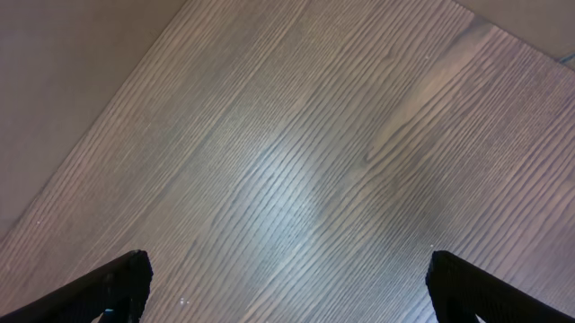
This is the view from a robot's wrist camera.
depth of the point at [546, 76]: 15 inches
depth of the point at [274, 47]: 17 inches
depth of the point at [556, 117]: 15 inches
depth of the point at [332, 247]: 16 inches
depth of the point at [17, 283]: 18 inches
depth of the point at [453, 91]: 16 inches
